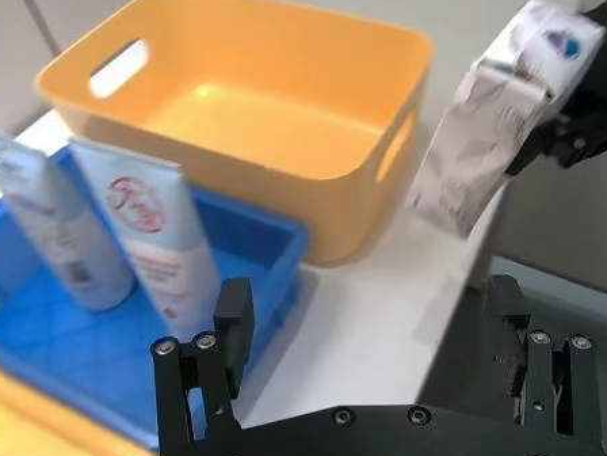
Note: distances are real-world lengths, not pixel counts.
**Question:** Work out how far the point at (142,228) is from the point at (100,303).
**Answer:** Around 0.142 m.

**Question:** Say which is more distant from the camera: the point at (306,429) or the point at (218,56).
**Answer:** The point at (218,56).

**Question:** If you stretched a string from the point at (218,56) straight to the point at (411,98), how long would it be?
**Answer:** Around 0.224 m.

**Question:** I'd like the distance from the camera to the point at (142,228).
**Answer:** Around 0.330 m.

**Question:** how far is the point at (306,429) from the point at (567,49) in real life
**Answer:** Around 0.184 m.

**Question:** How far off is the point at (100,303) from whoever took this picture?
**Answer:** Around 0.441 m.

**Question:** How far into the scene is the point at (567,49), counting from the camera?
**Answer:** Around 0.208 m.

